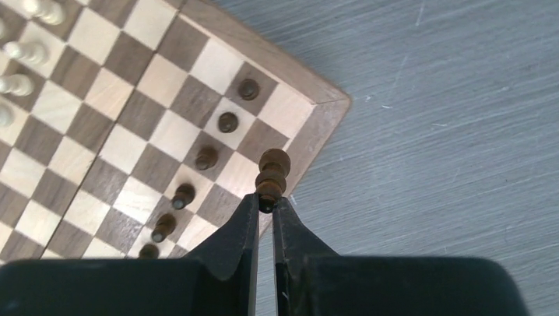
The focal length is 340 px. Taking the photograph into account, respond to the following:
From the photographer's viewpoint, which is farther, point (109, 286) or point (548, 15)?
point (548, 15)

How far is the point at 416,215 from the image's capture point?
0.30 m

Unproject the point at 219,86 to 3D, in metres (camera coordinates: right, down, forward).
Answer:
(-0.045, -0.054, 0.251)

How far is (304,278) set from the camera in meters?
0.03

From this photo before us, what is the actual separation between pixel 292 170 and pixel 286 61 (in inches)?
3.25

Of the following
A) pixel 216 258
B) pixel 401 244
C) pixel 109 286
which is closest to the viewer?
pixel 109 286

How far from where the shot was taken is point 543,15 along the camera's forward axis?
0.900 feet

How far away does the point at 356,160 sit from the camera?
0.29 meters

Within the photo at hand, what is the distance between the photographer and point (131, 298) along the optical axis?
0.03 metres

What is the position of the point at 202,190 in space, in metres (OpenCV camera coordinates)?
(-0.061, 0.026, 0.264)

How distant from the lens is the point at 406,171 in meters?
0.29

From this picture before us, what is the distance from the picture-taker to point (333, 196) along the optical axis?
0.969 feet

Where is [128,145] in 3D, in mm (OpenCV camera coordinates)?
(-117, -9, 256)

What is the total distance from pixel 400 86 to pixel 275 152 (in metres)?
0.15

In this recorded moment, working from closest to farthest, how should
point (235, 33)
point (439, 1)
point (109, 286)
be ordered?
1. point (109, 286)
2. point (235, 33)
3. point (439, 1)

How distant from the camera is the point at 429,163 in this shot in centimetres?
29.3

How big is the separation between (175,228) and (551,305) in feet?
1.17

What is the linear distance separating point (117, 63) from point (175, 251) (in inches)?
6.01

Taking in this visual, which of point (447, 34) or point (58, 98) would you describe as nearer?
point (58, 98)

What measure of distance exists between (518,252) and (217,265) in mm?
339

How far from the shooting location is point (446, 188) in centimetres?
29.7

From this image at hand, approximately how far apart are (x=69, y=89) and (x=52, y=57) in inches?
0.99

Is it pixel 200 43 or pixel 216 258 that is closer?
pixel 216 258
